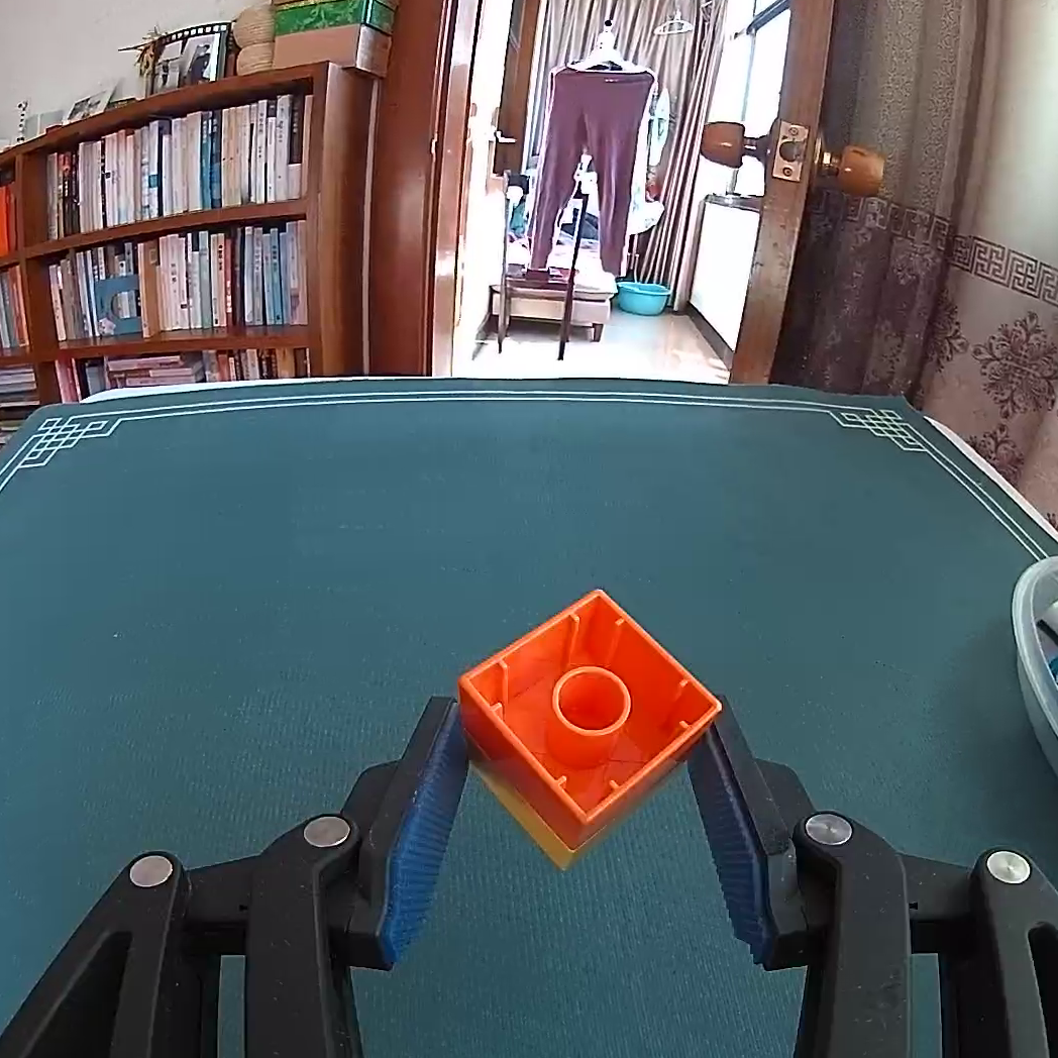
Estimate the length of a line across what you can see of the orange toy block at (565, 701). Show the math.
True size ≈ 3.4 cm
Edge pixels: (509, 646), (652, 786)
Size in pixels = √((652 − 509)² + (786 − 646)²) = 200 px
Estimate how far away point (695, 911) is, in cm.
16.1
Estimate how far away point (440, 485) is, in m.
0.329
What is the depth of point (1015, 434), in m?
0.678
